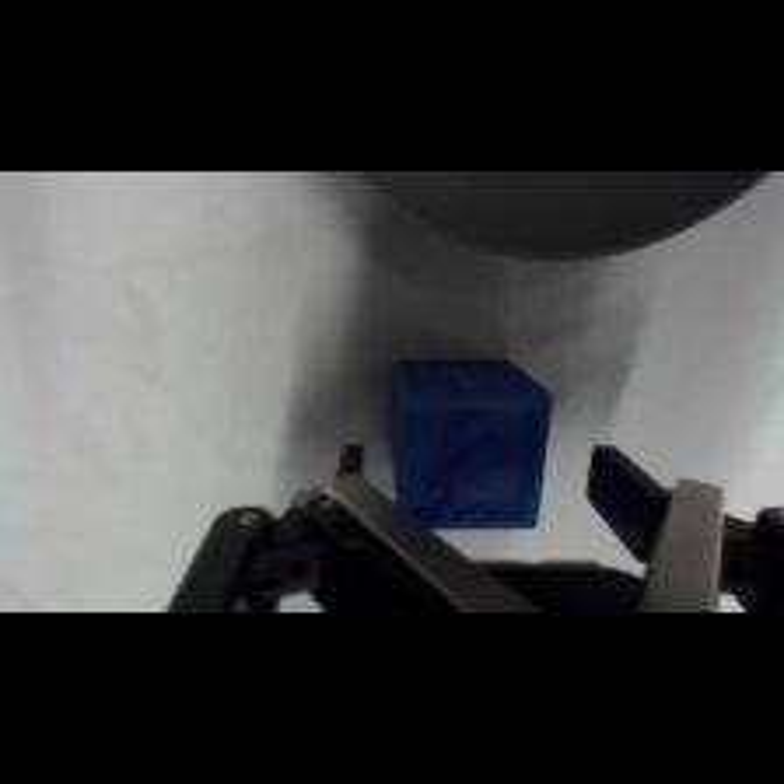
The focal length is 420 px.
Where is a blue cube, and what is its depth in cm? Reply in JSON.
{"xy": [470, 435], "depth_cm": 15.8}
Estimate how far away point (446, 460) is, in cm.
16.1
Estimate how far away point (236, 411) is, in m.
0.202
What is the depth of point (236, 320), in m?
0.190
